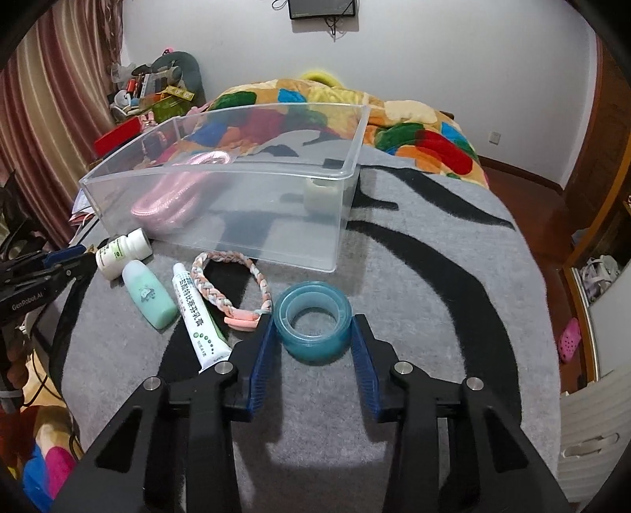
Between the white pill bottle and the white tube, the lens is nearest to the white tube.
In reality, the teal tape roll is 0.037 m wide.
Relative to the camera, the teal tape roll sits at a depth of 0.129 m.
